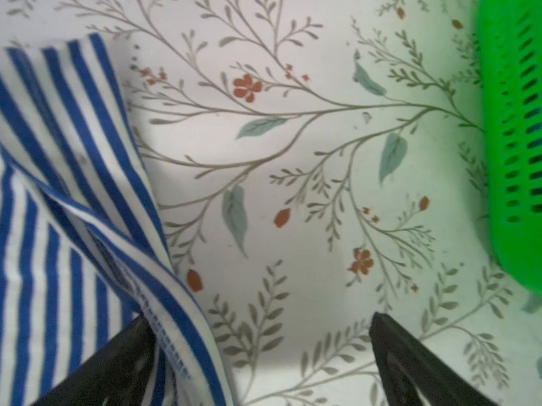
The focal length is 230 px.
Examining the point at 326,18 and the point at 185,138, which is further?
the point at 326,18

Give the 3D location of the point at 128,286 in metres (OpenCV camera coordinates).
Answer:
(-0.060, 0.032, 0.094)

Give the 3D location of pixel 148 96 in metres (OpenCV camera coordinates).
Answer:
(-0.062, -0.050, 0.111)

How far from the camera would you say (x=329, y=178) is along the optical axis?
12.5cm

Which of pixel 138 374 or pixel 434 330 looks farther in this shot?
pixel 434 330

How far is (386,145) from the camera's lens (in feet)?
0.440

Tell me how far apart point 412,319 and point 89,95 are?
19.2 centimetres

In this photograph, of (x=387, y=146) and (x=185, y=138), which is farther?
(x=387, y=146)

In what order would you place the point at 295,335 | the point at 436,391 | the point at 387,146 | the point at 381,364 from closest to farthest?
the point at 436,391, the point at 381,364, the point at 295,335, the point at 387,146

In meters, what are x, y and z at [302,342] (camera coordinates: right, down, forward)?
(0.015, 0.063, 0.111)

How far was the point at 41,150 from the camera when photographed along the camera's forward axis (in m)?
0.097

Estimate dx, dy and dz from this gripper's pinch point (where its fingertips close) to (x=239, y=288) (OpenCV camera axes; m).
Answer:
(-0.011, -0.010, 0.013)

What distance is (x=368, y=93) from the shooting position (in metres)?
0.136

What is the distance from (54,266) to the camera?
9.5 centimetres

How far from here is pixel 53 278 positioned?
94 mm

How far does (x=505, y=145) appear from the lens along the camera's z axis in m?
0.126

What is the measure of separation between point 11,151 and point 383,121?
184 mm

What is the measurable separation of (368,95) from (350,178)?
0.164 ft

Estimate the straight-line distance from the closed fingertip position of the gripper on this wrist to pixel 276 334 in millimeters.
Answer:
18

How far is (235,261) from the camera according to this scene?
0.110 metres

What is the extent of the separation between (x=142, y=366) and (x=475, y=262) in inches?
6.91

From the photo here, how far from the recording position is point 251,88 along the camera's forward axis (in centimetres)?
12.3

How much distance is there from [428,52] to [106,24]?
0.191m

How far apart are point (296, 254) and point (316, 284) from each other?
0.056 feet

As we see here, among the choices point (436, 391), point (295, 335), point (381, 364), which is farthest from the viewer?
point (295, 335)

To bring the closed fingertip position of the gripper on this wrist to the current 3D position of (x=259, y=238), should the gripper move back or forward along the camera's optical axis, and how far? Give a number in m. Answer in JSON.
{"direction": "forward", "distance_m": 0.018}

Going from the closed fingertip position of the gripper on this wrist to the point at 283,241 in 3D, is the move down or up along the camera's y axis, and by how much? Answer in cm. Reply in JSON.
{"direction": "up", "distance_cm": 3.0}
